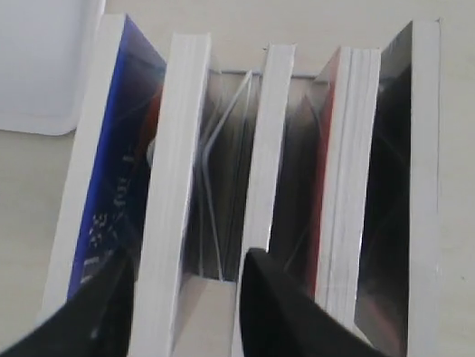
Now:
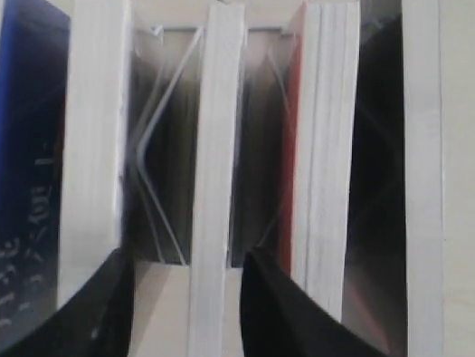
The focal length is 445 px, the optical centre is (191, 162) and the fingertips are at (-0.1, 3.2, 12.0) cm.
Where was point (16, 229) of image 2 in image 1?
[106, 207]
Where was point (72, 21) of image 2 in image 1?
[170, 51]
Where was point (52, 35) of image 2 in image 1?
[144, 65]
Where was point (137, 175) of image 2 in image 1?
[200, 177]
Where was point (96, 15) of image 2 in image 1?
[186, 48]
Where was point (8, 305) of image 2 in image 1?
[94, 266]
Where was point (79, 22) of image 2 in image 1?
[174, 52]
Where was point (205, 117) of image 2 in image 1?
[259, 136]
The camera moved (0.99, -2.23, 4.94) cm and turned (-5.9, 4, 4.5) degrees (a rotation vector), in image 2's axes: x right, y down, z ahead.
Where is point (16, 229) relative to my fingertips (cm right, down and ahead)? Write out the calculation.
In image 1: (106, 207)
Lens distortion: small
With the camera's turn undone = (106, 207) rotated by (5.9, -4, -4.5) degrees = (76, 169)
Parallax in x = 76 - 16 = 60 px
Pixels from centre = 76 - 191 = -115 px
Depth = (focal length * move right - pixels from centre * move ahead) / parallax = (445 * 0.99 - (-115) * 4.94) / 60 = (440.55 - (-568.1)) / 60 = 1008.65 / 60 = 16.8 cm
Right of the camera = (x - centre x) * depth / focal length = (16 - 191) * 16.8 / 445 = -6.6 cm
Down from the camera = (y - centre y) * depth / focal length = (229 - 162) * 16.8 / 445 = 2.5 cm
Offset = (right, down, depth) - fingertips = (-6.6, 2.5, 16.8) - (-0.1, 3.2, 12.0) = (-6.5, -0.7, 4.8) cm
Between the fingers? no
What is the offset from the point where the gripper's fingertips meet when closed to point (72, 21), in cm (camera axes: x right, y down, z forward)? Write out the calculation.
In image 1: (170, 51)
Lens distortion: small
With the camera's turn undone = (170, 51) rotated by (5.9, -4, -4.5) degrees = (127, 3)
Parallax in x = 127 - 72 = 55 px
Pixels from centre = 127 - 191 = -64 px
Depth = (focal length * move right - pixels from centre * move ahead) / parallax = (445 * 0.99 - (-64) * 4.94) / 55 = (440.55 - (-316.16)) / 55 = 756.71 / 55 = 13.8 cm
Right of the camera = (x - centre x) * depth / focal length = (72 - 191) * 13.8 / 445 = -3.7 cm
Down from the camera = (y - centre y) * depth / focal length = (21 - 162) * 13.8 / 445 = -4.4 cm
Offset = (right, down, depth) - fingertips = (-3.7, -4.4, 13.8) - (-0.1, 3.2, 12.0) = (-3.6, -7.6, 1.8) cm
Between the fingers? no
